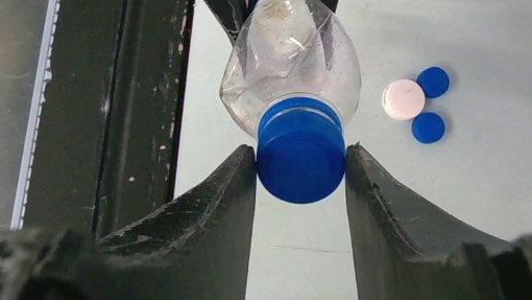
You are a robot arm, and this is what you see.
First claim: the bottle seen at <292, 74> is nearer the camera than the round blue plastic cap seen at <434, 79>. Second claim: the round blue plastic cap seen at <434, 79> is nearer the camera than the bottle seen at <292, 74>. Which is false, the second claim or the first claim?
The second claim.
If the round blue plastic cap seen at <434, 79> tows the bottle seen at <292, 74> behind it, which way is the pair heading in the image, right or left?
Right.
To shift the view from the round blue plastic cap seen at <434, 79> toward the bottle seen at <292, 74>, should the camera pan left or right?
Left.
With the camera held level facing south, which way from centre lies the white cap seen at <403, 93>, west or east?
West.
If depth keying removed only the more distant of the white cap seen at <403, 93> and the bottle seen at <292, 74>, would the bottle seen at <292, 74> disappear from the picture?
No.
